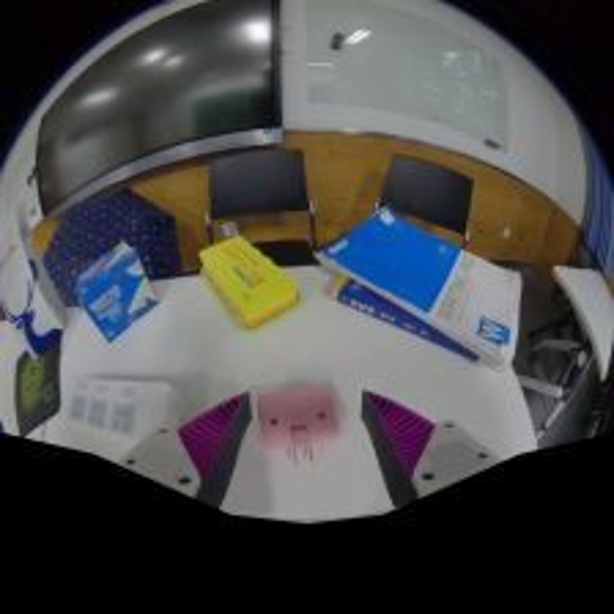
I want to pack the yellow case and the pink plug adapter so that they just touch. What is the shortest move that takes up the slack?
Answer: 10.0 centimeters.
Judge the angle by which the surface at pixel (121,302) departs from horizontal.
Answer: 88 degrees.
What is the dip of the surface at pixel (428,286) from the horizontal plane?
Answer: 2 degrees.
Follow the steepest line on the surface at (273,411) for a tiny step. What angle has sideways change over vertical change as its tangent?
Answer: 87 degrees.
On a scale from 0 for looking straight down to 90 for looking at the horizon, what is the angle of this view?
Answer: 45 degrees.
